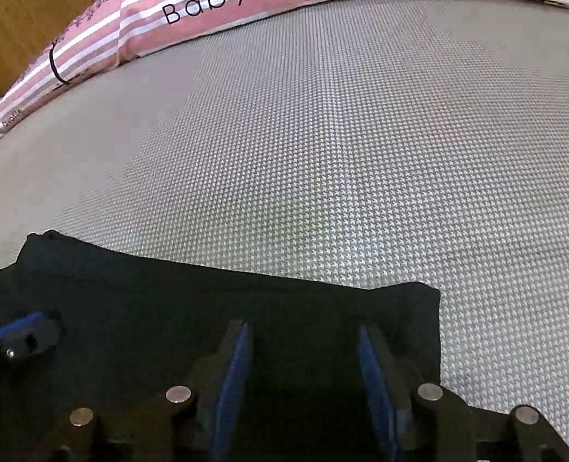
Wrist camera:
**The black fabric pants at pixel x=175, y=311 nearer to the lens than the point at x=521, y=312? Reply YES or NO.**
NO

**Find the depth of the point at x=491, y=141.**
From the viewpoint of this photo, the point at x=491, y=141 is 15.9 centimetres away.

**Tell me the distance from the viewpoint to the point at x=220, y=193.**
The distance between the lens and the point at x=220, y=193 is 19.2 centimetres.

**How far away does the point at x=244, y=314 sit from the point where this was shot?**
Along the camera's viewing axis, the point at x=244, y=314 is 14.4 centimetres out.

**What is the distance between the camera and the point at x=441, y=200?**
The point at x=441, y=200 has a depth from the camera of 15.2 centimetres.

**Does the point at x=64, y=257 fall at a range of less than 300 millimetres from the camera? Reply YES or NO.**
YES

